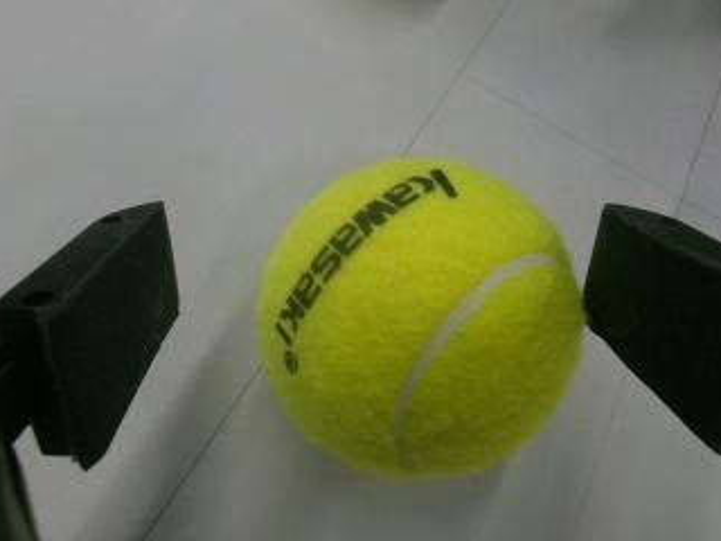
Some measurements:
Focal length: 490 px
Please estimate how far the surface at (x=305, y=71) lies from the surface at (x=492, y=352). 132 millimeters
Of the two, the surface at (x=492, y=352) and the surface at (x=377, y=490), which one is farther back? The surface at (x=377, y=490)
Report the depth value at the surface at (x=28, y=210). 135 millimeters
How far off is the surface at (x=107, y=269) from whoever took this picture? 73 millimeters
